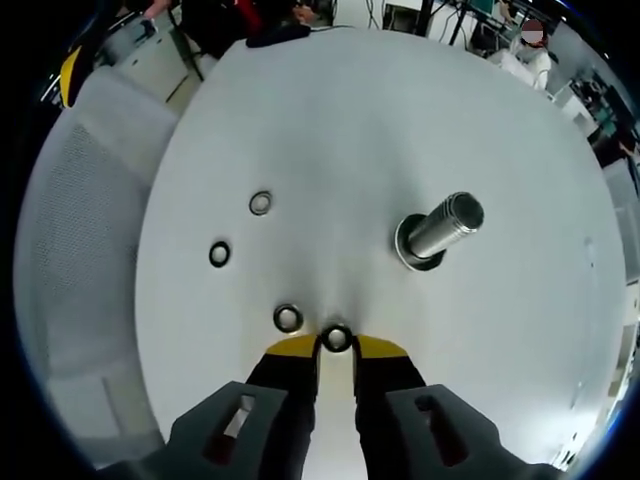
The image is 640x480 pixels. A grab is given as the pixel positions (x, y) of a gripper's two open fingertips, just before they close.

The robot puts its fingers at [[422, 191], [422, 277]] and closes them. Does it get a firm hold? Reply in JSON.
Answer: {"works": true}

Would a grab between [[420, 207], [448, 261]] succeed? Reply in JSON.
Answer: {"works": true}

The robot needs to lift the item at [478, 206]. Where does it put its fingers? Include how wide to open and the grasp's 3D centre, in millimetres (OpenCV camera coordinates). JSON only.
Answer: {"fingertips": [[410, 202], [454, 268]], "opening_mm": 41, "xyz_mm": [53, -5, 98]}

